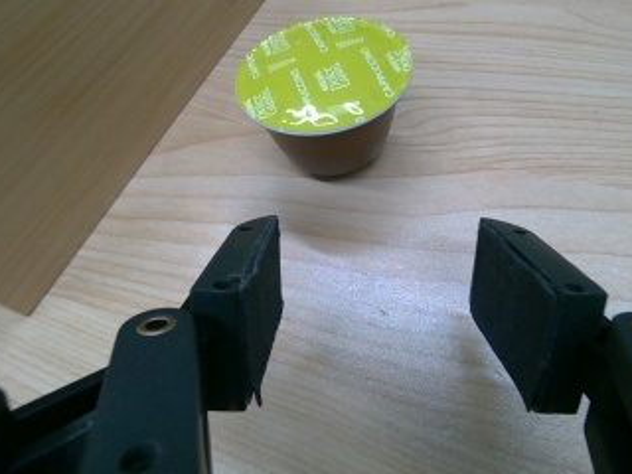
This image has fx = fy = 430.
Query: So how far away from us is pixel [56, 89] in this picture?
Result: 133 mm.
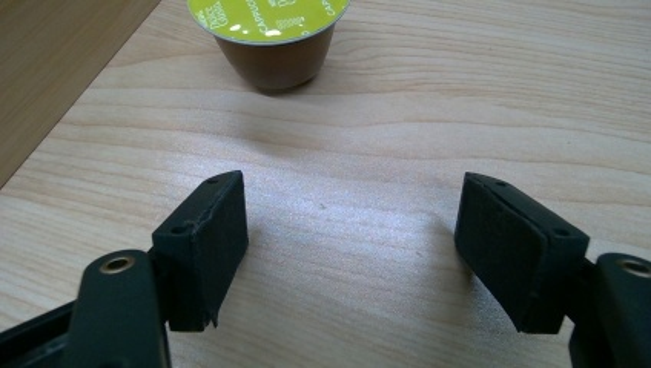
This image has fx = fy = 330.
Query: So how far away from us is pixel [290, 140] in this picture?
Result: 123 mm.
